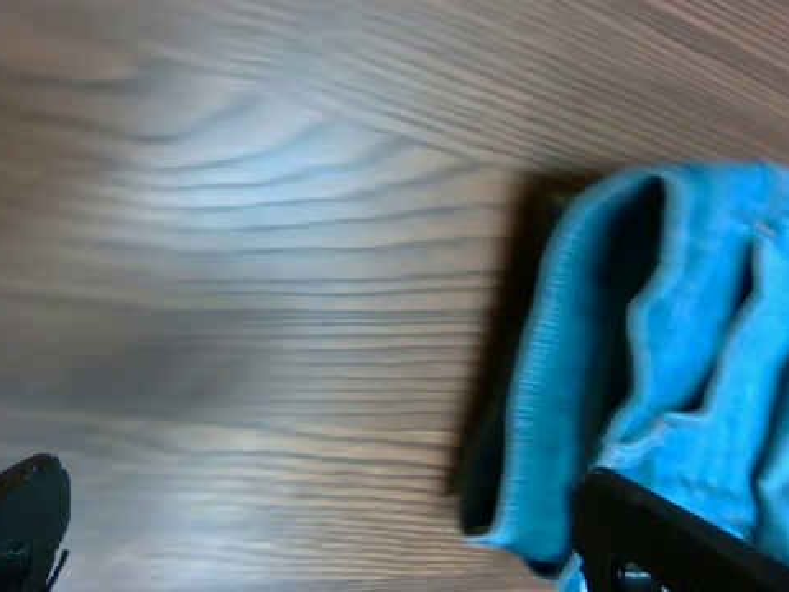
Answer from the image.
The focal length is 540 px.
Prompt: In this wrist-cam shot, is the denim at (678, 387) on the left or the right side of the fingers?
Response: Right

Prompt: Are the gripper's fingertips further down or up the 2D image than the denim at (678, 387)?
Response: Down

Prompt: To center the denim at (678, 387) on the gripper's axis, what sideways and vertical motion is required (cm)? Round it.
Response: 17 cm to the right, 8 cm down

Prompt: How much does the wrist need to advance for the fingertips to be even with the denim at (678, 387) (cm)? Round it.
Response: 14 cm

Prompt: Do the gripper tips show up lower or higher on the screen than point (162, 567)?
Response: Higher

